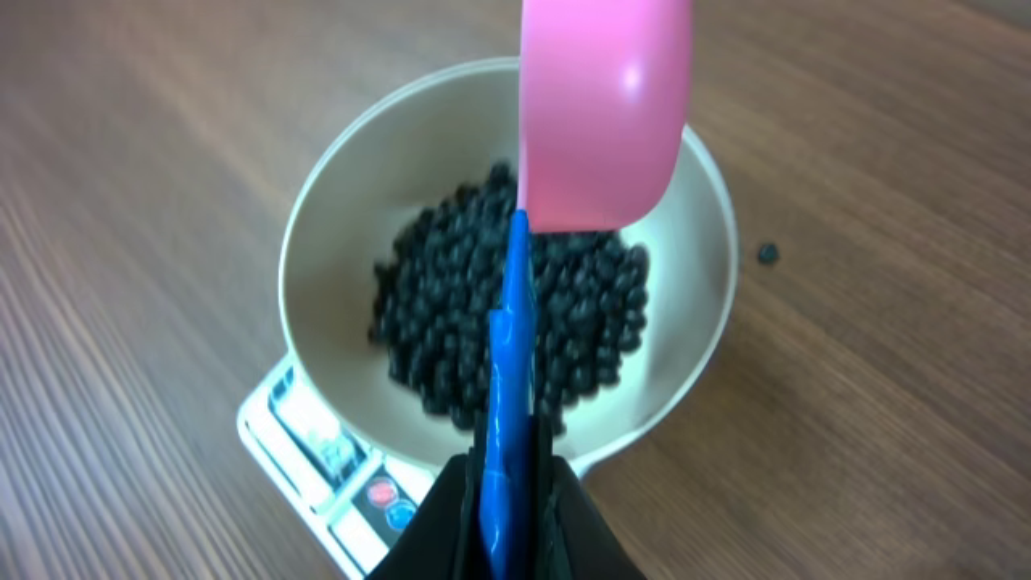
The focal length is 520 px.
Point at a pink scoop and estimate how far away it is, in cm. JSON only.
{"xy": [606, 47], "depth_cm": 11.7}
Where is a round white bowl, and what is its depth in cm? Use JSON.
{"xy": [424, 142], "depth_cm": 24.2}
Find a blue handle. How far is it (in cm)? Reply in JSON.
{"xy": [513, 321], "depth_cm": 9.6}
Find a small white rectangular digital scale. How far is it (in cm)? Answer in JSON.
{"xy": [351, 490], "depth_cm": 25.0}
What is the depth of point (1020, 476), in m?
0.228
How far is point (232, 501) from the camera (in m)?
0.276
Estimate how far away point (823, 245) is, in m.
0.277
